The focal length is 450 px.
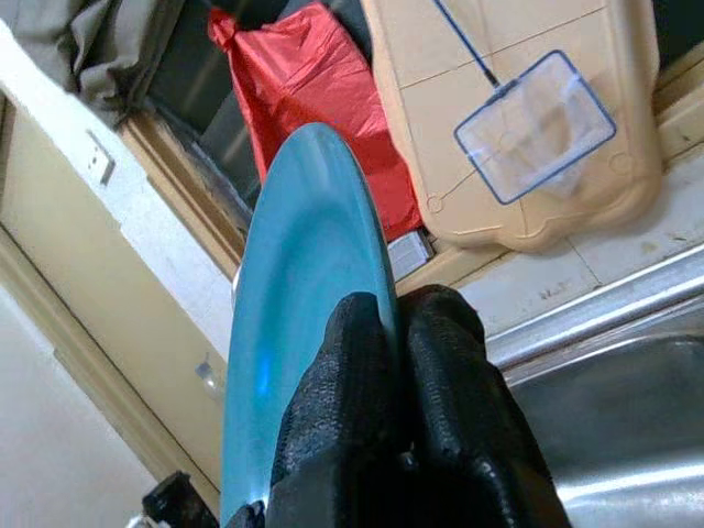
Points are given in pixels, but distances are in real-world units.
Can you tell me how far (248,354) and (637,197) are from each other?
0.39 meters

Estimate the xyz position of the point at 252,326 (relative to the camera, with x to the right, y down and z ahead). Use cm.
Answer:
(-5.2, 3.5, 23.8)

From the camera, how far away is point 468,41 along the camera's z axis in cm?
44.9

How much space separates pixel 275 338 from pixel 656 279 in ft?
1.33

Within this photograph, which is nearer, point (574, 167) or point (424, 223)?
point (574, 167)

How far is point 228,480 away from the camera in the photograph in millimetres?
239

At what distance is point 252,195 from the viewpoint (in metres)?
0.79

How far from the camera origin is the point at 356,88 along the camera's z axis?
22.00 inches

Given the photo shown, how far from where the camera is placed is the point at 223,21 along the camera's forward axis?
60.4cm

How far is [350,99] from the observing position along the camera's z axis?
1.864 feet

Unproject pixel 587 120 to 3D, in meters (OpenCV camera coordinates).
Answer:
(0.215, -0.127, 0.397)

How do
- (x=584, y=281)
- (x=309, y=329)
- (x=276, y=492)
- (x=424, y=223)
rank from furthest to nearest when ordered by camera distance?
(x=424, y=223)
(x=584, y=281)
(x=309, y=329)
(x=276, y=492)

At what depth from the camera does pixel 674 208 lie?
1.389ft

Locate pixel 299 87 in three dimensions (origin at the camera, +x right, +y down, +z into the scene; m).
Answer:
(-0.068, -0.233, 0.593)

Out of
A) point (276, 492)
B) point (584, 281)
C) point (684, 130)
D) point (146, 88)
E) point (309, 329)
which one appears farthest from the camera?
point (146, 88)

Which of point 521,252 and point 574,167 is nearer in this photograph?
point 574,167

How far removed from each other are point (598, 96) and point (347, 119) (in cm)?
29.4

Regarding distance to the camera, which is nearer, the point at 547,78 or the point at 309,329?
the point at 309,329

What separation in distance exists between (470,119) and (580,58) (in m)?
0.11

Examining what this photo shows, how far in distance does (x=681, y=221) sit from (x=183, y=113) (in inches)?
28.68

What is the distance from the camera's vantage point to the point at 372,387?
65 mm

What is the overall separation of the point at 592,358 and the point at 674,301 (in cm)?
9.1

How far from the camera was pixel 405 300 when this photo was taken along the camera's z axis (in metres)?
0.09
